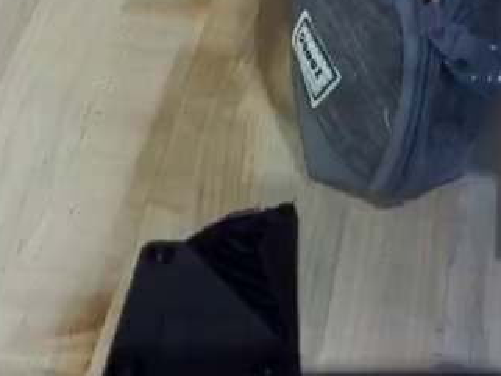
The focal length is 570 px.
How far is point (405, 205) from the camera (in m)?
0.260
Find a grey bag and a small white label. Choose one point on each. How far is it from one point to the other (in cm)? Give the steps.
Grey bag: at (403, 70), depth ≈ 19.8 cm
Small white label: at (320, 74), depth ≈ 23.6 cm
Difference across the image ≈ 2.8 cm
Depth difference = 23.6 - 19.8 = 3.8 cm
Straight-line distance = sqrt(difference across the image^2 + depth difference^2) = sqrt(2.8^2 + 3.8^2) = 4.7 cm
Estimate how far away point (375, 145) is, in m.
0.220
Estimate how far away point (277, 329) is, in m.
0.114
